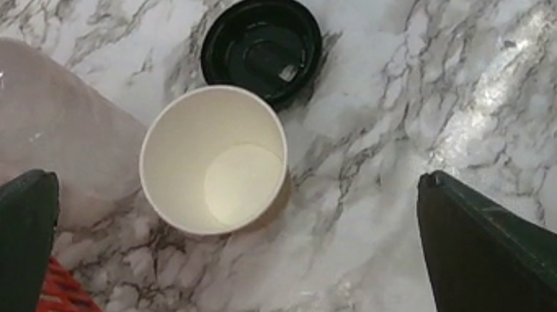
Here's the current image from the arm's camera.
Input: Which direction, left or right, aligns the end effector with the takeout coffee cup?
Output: left
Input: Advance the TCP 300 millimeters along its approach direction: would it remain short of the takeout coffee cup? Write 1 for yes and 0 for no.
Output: 0
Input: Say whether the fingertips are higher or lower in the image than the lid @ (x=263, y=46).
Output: lower
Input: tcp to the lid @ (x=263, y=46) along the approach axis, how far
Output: 261 millimeters
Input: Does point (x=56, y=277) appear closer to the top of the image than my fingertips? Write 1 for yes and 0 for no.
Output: 0
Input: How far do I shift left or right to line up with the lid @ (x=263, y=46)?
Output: right 8 millimeters
